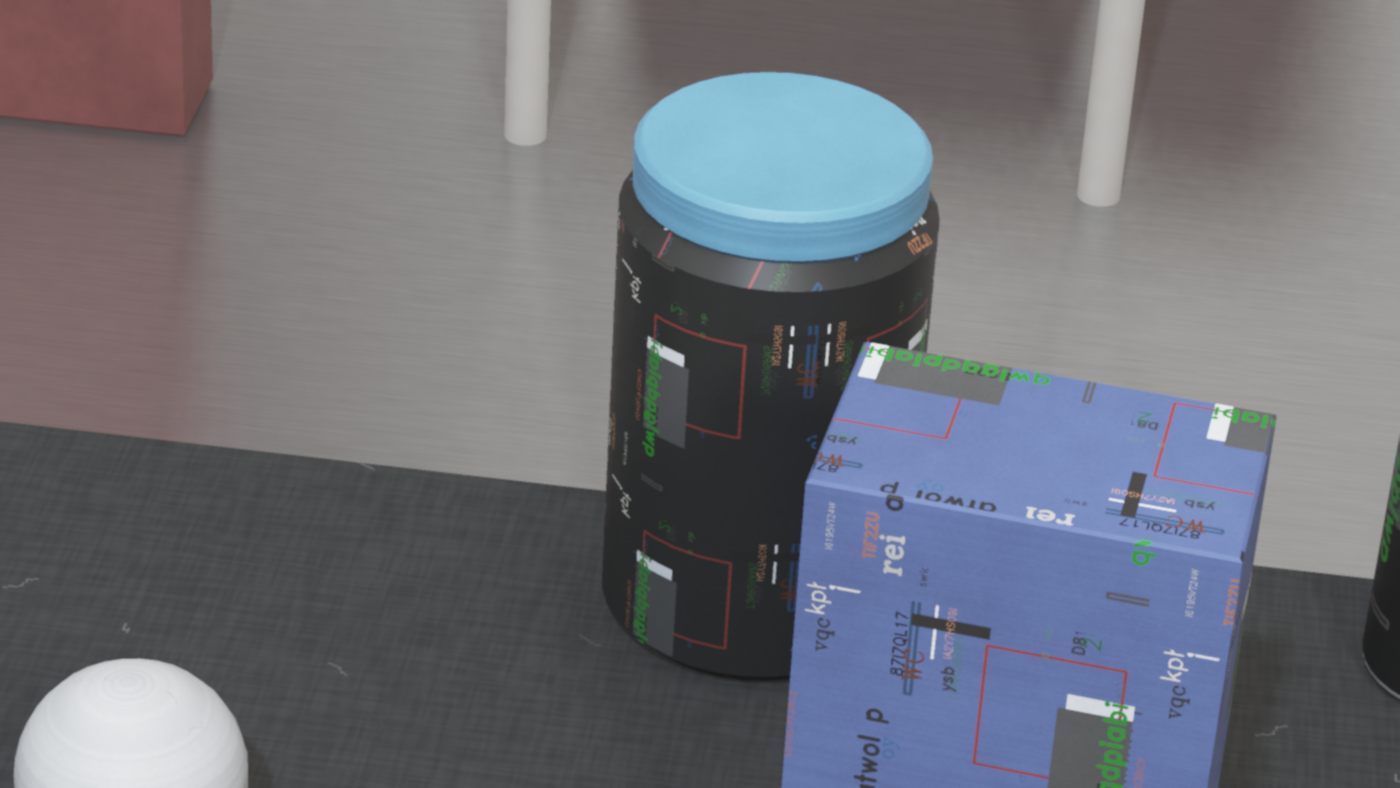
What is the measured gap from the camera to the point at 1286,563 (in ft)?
7.06

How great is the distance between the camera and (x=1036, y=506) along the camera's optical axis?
80.4 cm

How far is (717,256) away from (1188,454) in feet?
0.56

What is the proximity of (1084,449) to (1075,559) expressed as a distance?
0.03 m

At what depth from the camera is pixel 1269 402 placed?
90.31 inches

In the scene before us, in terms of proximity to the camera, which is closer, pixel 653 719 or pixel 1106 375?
pixel 653 719

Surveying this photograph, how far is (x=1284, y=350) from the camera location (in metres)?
2.34

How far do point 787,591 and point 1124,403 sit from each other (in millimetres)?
181

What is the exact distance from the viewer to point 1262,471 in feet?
2.69

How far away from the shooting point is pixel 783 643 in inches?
39.67

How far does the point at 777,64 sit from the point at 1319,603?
159.1 centimetres

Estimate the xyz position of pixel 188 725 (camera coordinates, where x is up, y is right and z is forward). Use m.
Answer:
(-0.079, -0.122, 0.911)

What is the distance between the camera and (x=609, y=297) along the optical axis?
7.733 feet

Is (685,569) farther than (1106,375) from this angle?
No

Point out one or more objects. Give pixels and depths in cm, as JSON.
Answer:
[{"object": "jar", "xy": [748, 344], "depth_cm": 95.7}]

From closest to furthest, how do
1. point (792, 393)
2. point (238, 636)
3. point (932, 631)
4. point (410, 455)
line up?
1. point (932, 631)
2. point (792, 393)
3. point (238, 636)
4. point (410, 455)

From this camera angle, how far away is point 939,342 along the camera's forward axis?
2.33 metres

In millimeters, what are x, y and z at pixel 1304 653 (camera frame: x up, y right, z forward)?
(-71, 166, 1044)
